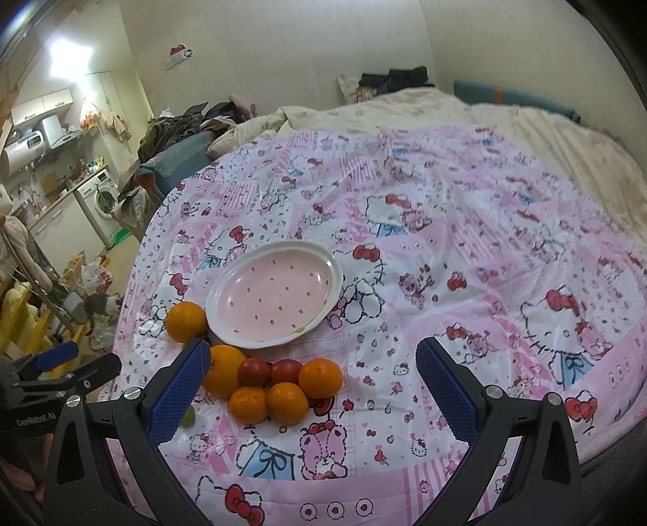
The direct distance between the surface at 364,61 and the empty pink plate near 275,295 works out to 169.7 cm.
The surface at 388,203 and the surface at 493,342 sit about 31.6 cm from each other.
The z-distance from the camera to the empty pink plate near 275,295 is 36.1 cm.
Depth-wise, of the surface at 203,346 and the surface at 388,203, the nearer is the surface at 203,346.
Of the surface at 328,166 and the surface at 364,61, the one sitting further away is the surface at 364,61.
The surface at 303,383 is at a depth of 22.4 cm.
